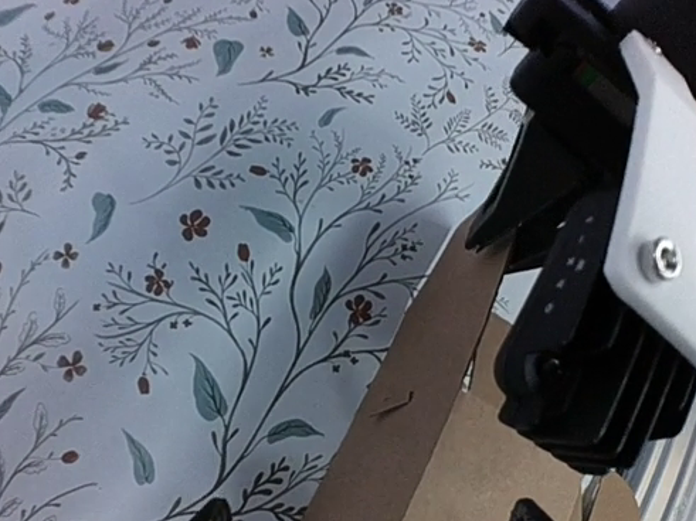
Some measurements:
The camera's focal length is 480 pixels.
Quick one: depth of point (73,473)? Reply in plain English.
Around 7.1 inches.
Quick one: depth of point (535,265)? Reply in plain English.
Around 6.9 inches.
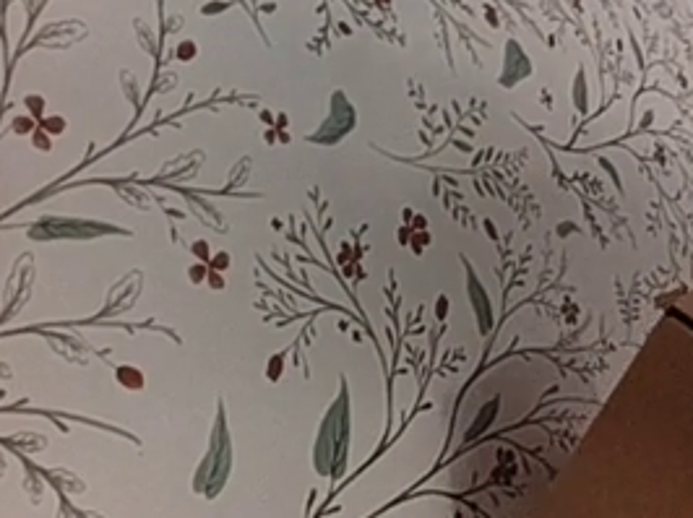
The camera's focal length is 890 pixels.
Quick one: depth of point (353,438)? Reply in plain English.
Around 10.8 inches.
Quick one: depth of point (465,264)? Reply in plain English.
Around 13.2 inches.
